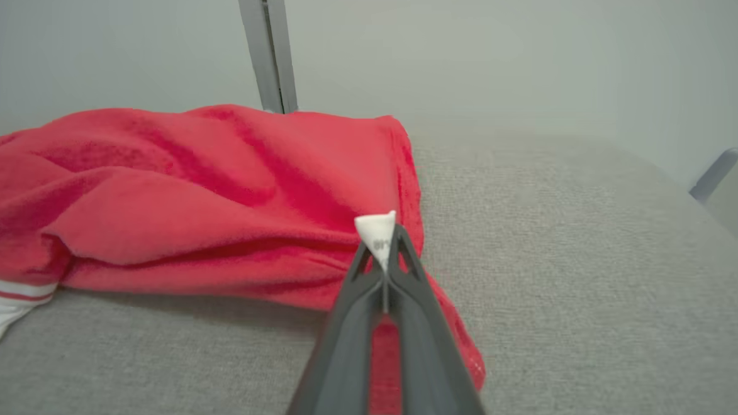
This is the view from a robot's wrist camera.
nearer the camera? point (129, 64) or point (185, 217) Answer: Of point (129, 64) and point (185, 217), the one in front from the camera's view is point (185, 217).
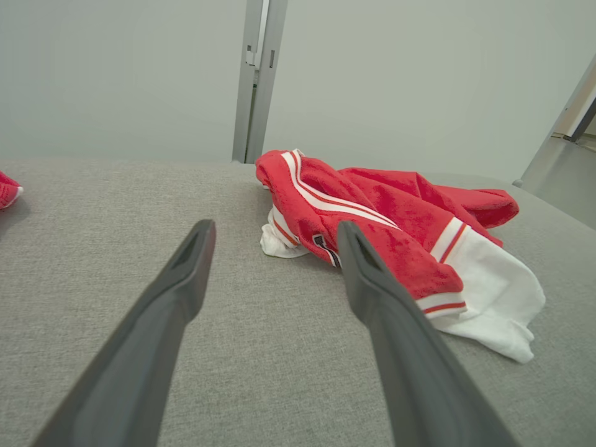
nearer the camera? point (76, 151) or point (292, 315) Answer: Of point (76, 151) and point (292, 315), the one in front from the camera's view is point (292, 315).
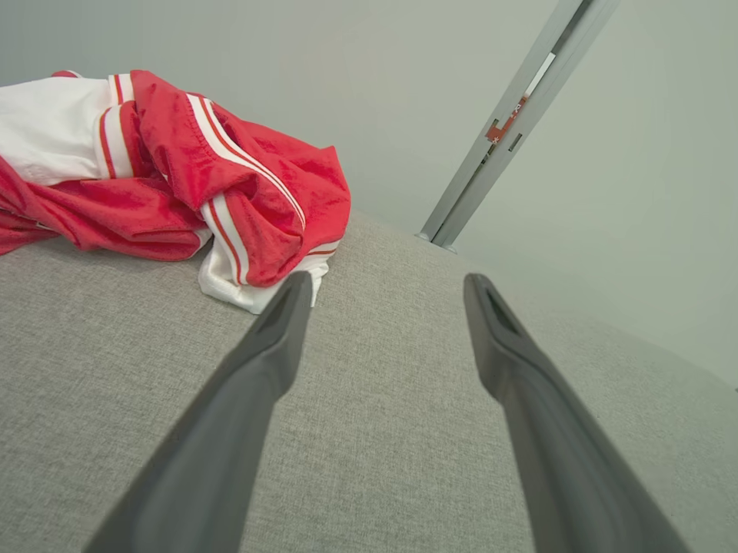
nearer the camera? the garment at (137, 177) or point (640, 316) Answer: Of the garment at (137, 177) and point (640, 316), the one in front from the camera's view is the garment at (137, 177).
